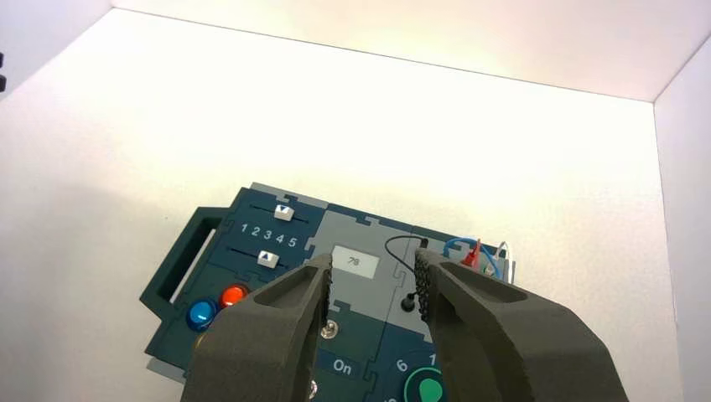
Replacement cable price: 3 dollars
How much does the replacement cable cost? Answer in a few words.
3 dollars
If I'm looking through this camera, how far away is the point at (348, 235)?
0.385 m
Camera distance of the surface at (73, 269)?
0.479 m
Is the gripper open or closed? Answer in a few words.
It is open.
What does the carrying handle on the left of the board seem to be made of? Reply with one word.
Plastic
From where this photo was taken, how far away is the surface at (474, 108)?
0.588 m
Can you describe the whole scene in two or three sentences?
A dark task board with sliders, coloured buttons, a small screen and a few cables sits on a plain white surface with pale walls around it. Two dark gripper fingers reach in from the bottom of the view, covering part of the board.
